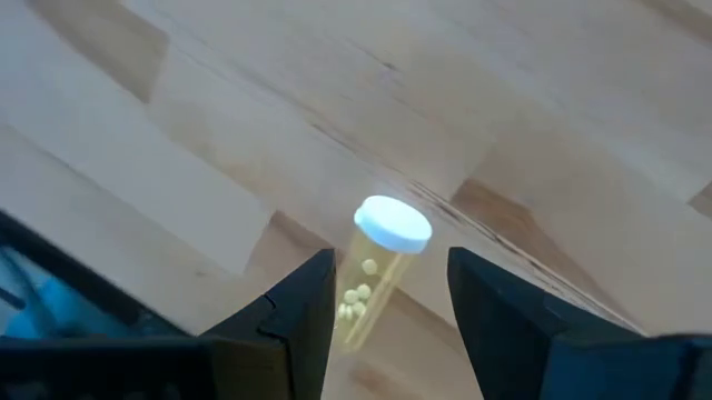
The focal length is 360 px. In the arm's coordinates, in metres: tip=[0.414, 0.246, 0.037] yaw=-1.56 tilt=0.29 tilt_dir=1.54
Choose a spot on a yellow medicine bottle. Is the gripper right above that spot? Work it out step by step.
Yellow medicine bottle: at (373, 261)
Going straight down, the gripper lands at: (415, 221)
Gap right in the image ≈ -0.017 m
Gap up in the image ≈ -0.022 m
Image right, in the arm's axes = (cos(yaw), sin(yaw)) = (cos(-1.56), sin(-1.56)) = (0.011, -1.000)
Image up, in the arm's axes = (-sin(yaw), cos(yaw)) = (1.000, 0.011)
Move = gap right · image right + gap up · image up = -0.017 · (0.011, -1.000) + (-0.022) · (1.000, 0.011) = (-0.022, 0.017) m
Target = tip + move = (0.414, 0.246) + (-0.022, 0.017) = (0.392, 0.263) m
Distance to move = √((-0.022)² + 0.017²) = 0.028 m
Lined up (within 0.02 m)? 0.028 ≥ 0.02, so no
